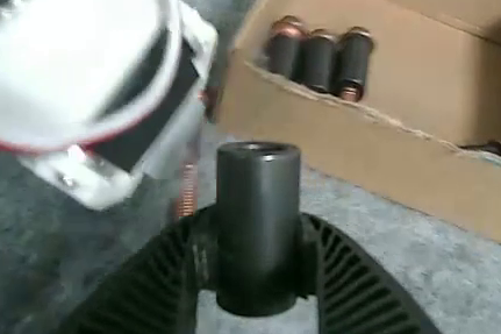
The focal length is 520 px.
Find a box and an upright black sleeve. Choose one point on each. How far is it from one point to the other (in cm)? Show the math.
Box: at (388, 156), depth ≈ 22.2 cm
Upright black sleeve: at (257, 217), depth ≈ 10.7 cm
Gap across the image ≈ 5.0 cm
Depth gap = 22.2 - 10.7 = 11.5 cm
Total distance = √(gap across the image² + depth gap²) = √(5.0² + 11.5²) = 12.5 cm
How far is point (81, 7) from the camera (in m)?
0.115
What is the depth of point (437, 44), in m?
0.332
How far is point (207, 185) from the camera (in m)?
0.223
